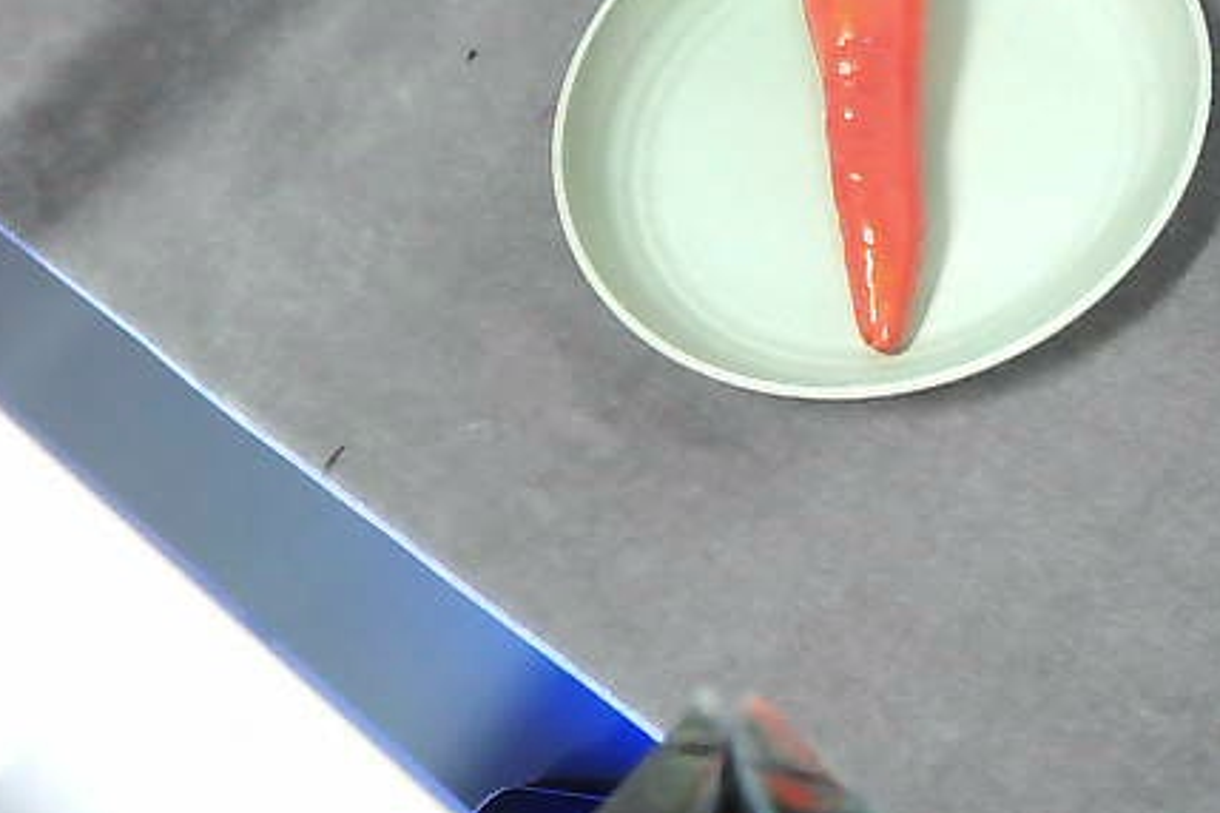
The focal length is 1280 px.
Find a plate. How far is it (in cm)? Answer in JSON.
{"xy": [1053, 126], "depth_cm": 39.5}
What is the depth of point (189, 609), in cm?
41.5
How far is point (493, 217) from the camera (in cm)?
43.9
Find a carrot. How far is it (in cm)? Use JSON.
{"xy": [865, 106], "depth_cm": 37.7}
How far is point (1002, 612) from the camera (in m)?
0.352
